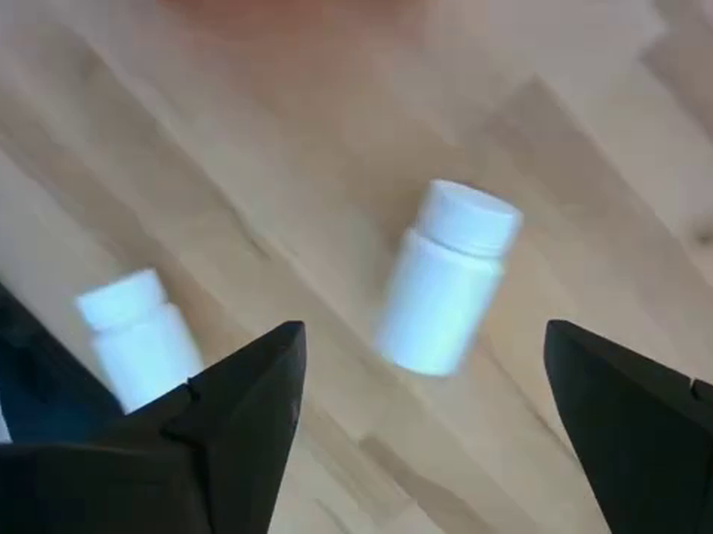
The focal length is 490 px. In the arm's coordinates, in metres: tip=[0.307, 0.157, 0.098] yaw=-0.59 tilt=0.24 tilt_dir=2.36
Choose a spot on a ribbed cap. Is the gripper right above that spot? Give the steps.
Ribbed cap: at (471, 221)
Going straight down, the gripper lands at: (466, 256)
Gap right in the image ≈ 0.001 m
Gap up in the image ≈ 0.013 m
Image right, in the arm's axes = (cos(yaw), sin(yaw)) = (cos(-0.59), sin(-0.59)) = (0.831, -0.556)
Image up, in the arm's axes = (-sin(yaw), cos(yaw)) = (0.556, 0.831)
Move = gap right × image right + gap up × image up = 0.001 × (0.831, -0.556) + 0.013 × (0.556, 0.831) = (0.008, 0.010) m
Target = tip + move = (0.307, 0.157) + (0.008, 0.010) = (0.315, 0.167) m
Distance to move = √(0.008² + 0.010²) = 0.013 m
Lined up (within 0.02 m)? 0.013 < 0.02, so yes
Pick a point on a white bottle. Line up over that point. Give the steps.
White bottle: at (447, 272)
Going straight down, the gripper lands at: (466, 256)
Gap right in the image ≈ -0.006 m
Gap up in the image ≈ -0.006 m
Image right, in the arm's axes = (cos(yaw), sin(yaw)) = (cos(-0.59), sin(-0.59)) = (0.831, -0.556)
Image up, in the arm's axes = (-sin(yaw), cos(yaw)) = (0.556, 0.831)
Move = gap right × image right + gap up × image up = -0.006 × (0.831, -0.556) + (-0.006) × (0.556, 0.831) = (-0.008, -0.002) m
Target = tip + move = (0.307, 0.157) + (-0.008, -0.002) = (0.299, 0.155) m
Distance to move = √((-0.008)² + (-0.002)²) = 0.008 m
Already lined up (within 0.02 m)? 0.008 < 0.02, so yes
